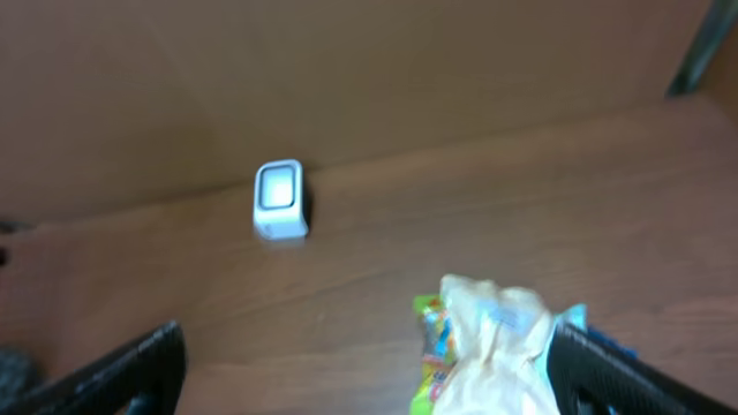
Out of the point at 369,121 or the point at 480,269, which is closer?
the point at 480,269

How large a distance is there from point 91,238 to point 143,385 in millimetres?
947

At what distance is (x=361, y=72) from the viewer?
0.619 metres

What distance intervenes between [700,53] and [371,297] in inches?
26.49

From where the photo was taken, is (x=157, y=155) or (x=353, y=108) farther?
(x=157, y=155)

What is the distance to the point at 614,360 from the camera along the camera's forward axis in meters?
0.072

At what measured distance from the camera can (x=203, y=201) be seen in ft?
2.680

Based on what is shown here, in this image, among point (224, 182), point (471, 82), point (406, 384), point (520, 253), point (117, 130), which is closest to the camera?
point (406, 384)

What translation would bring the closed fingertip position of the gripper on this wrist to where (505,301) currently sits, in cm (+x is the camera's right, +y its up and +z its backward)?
(17.9, -8.7, -38.0)

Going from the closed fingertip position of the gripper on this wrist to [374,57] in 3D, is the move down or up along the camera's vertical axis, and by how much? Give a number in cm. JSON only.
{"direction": "up", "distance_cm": 27.3}

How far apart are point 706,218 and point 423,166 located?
1.436 feet

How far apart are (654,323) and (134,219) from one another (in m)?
0.969

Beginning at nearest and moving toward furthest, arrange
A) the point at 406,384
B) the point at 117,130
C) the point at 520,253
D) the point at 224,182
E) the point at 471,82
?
the point at 406,384, the point at 520,253, the point at 471,82, the point at 117,130, the point at 224,182

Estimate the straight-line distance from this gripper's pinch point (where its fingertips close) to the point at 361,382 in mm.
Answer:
476

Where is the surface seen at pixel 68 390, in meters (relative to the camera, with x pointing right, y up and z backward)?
(-0.049, -0.030, -0.061)

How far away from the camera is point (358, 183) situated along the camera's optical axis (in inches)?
29.13

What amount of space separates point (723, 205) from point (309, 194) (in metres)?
0.662

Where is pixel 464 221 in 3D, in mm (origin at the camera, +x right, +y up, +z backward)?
(167, -27, -633)

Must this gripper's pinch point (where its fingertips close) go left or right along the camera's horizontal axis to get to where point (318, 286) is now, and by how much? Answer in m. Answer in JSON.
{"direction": "left", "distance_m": 0.078}

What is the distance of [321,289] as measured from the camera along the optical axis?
62.2cm

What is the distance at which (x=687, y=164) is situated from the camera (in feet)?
1.963

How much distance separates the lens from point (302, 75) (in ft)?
2.037

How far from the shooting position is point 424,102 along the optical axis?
67.1 cm

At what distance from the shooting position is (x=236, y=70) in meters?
0.609

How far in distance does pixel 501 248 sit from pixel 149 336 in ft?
1.880

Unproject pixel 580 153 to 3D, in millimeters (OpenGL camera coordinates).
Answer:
(381, 92, -658)
